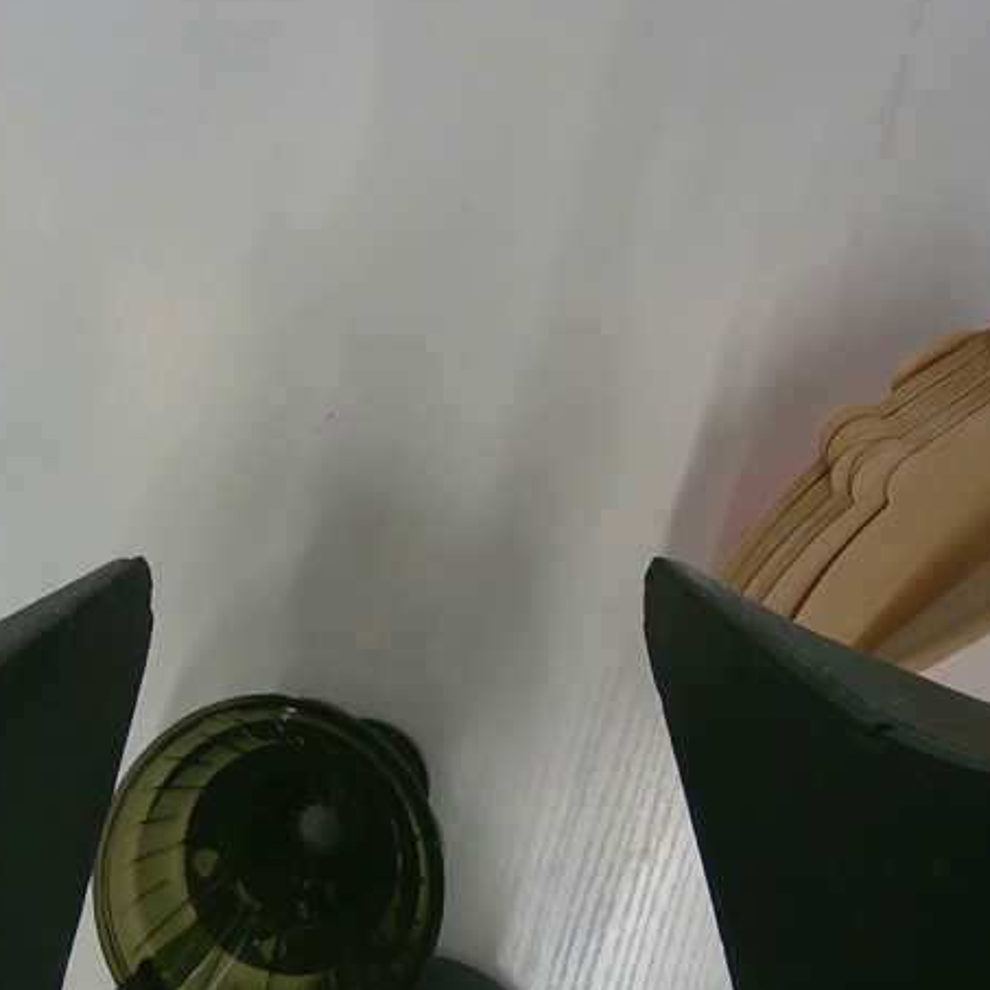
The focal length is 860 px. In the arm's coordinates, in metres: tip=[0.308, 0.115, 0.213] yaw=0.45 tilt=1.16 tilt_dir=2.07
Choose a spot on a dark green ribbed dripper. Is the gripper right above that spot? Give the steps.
Dark green ribbed dripper: pixel (272, 866)
Where the gripper would land: (462, 654)
Gap right in the image ≈ -0.070 m
Gap up in the image ≈ -0.076 m
Image right, in the arm's axes = (cos(yaw), sin(yaw)) = (cos(0.45), sin(0.45)) = (0.900, 0.435)
Image up, in the arm's axes = (-sin(yaw), cos(yaw)) = (-0.435, 0.900)
Move = gap right × image right + gap up × image up = -0.070 × (0.900, 0.435) + (-0.076) × (-0.435, 0.900) = (-0.030, -0.099) m
New position = tip + move = (0.308, 0.115) + (-0.030, -0.099) = (0.278, 0.016) m
Length of the move = √((-0.030)² + (-0.099)²) = 0.103 m
Lined up (within 0.02 m)? 0.103 ≥ 0.02, so no
